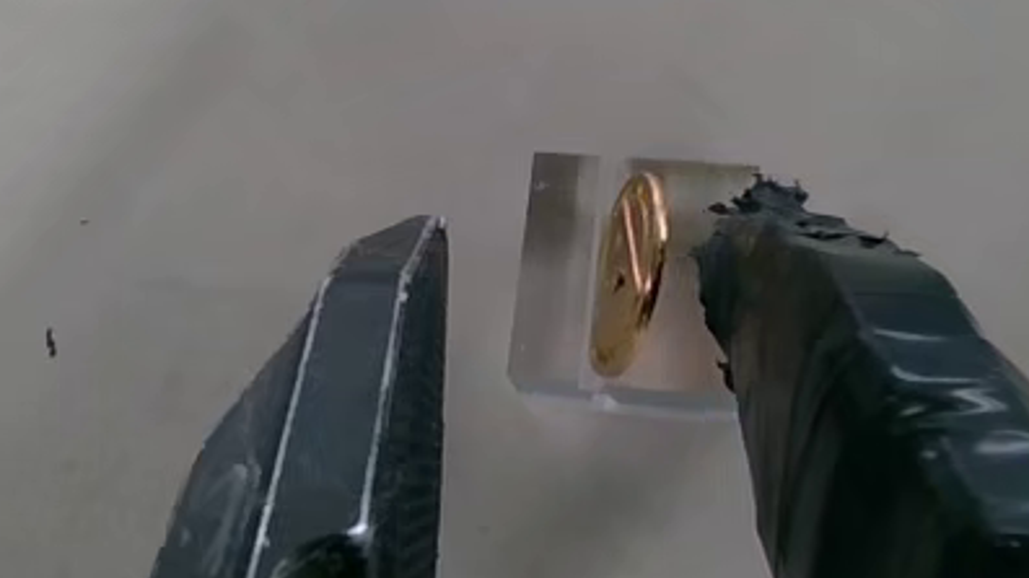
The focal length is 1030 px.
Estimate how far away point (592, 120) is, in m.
0.145
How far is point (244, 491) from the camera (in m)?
0.063
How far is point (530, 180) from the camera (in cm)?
14.2
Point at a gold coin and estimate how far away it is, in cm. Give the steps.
Pixel: (631, 270)
Edge pixels: (609, 377), (650, 171)
Size in the image = √((650 − 609)² + (377 − 171)²) = 210 px
Physical size ≈ 2.3 cm
Depth = focal length × physical size ÷ size in the image = 1030 × 2.3 ÷ 210 = 11.3 cm
